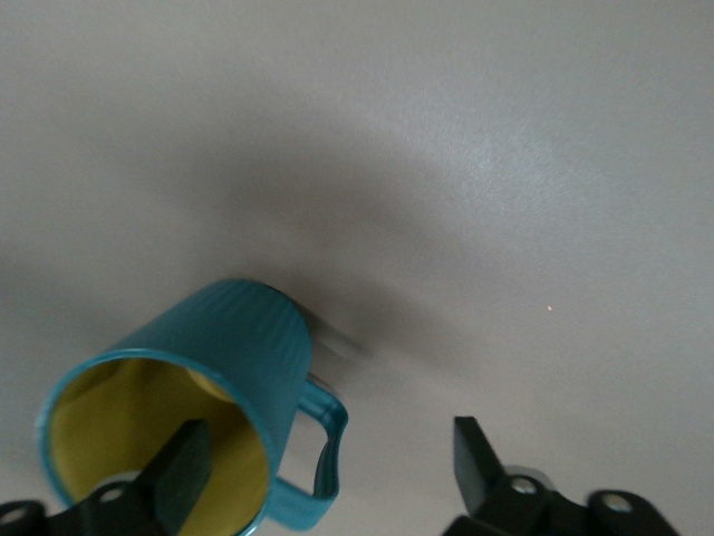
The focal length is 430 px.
> Say the gripper slides left. Does it end up farther from the cup located at (x=221, y=360)? (yes/no)
No.
> With a reach of 9 cm from the fingertips, would the gripper be able to touch the handle located at (x=296, y=508) without moving the arm? (yes/no)
Yes.
> Relative to the cup located at (x=221, y=360), is the handle located at (x=296, y=508) up or down in the image?
Down.
